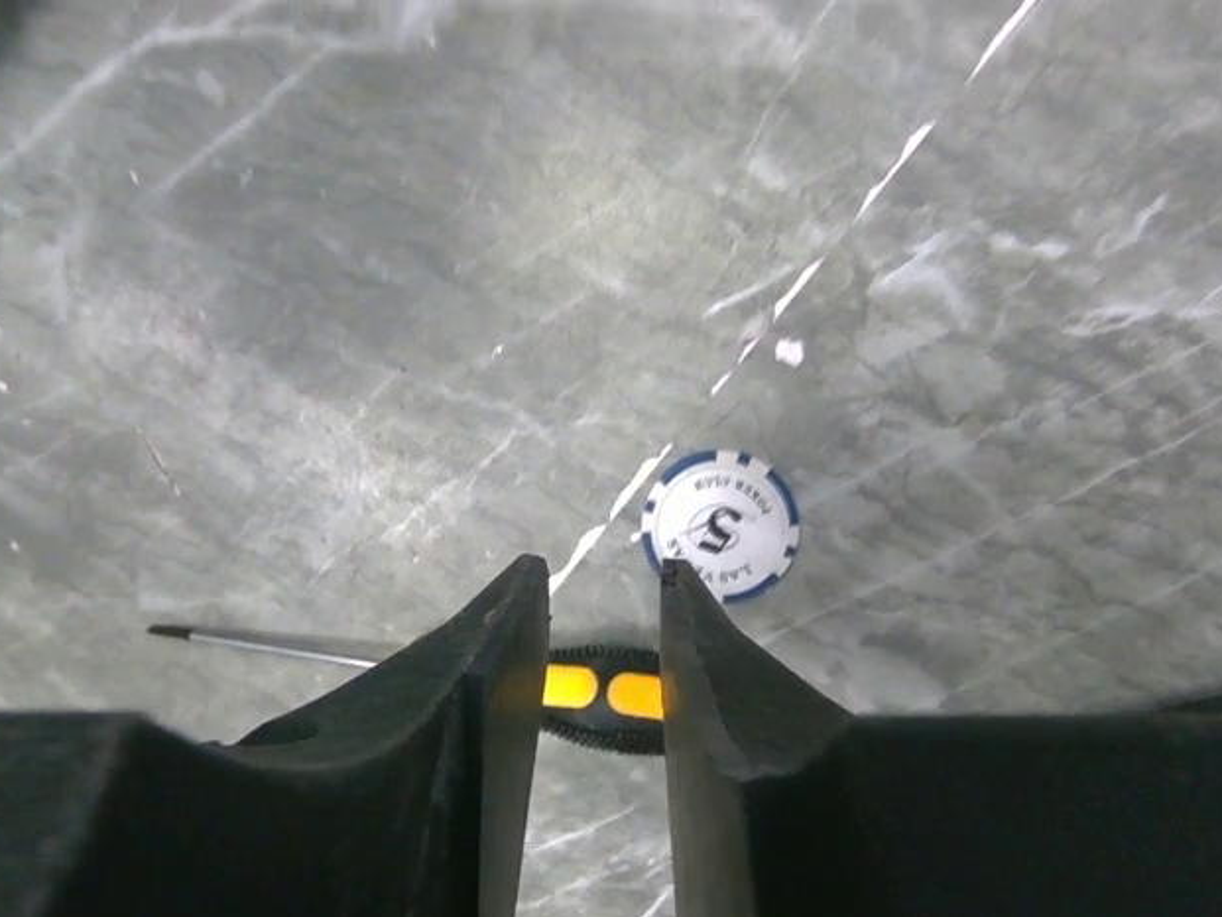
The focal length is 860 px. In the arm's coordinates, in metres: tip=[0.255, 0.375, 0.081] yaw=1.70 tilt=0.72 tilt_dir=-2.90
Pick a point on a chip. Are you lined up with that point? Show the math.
Chip: at (719, 516)
Where the gripper would land if lowered vertically: (640, 498)
Gap right in the image ≈ 0.021 m
Gap up in the image ≈ -0.004 m
Image right, in the arm's axes = (cos(yaw), sin(yaw)) = (cos(1.70), sin(1.70)) = (-0.129, 0.992)
Image up, in the arm's axes = (-sin(yaw), cos(yaw)) = (-0.992, -0.129)
Move = gap right × image right + gap up × image up = 0.021 × (-0.129, 0.992) + (-0.004) × (-0.992, -0.129) = (0.001, 0.021) m
New position = tip + move = (0.255, 0.375) + (0.001, 0.021) = (0.256, 0.396) m
Length of the move = √(0.001² + 0.021²) = 0.021 m
Lined up (within 0.02 m)? 0.021 ≥ 0.02, so no
